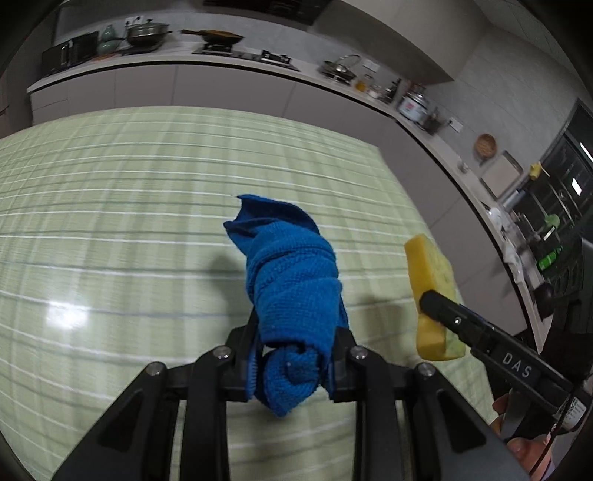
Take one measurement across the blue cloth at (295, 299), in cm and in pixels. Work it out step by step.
Physical size ≈ 3.8 cm
Opposite edges: (254, 306), (340, 293)
Size in pixels = √((340 − 254)² + (306 − 293)²) = 87 px
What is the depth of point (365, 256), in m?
0.264
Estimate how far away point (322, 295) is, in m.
0.089
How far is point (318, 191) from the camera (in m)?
0.302
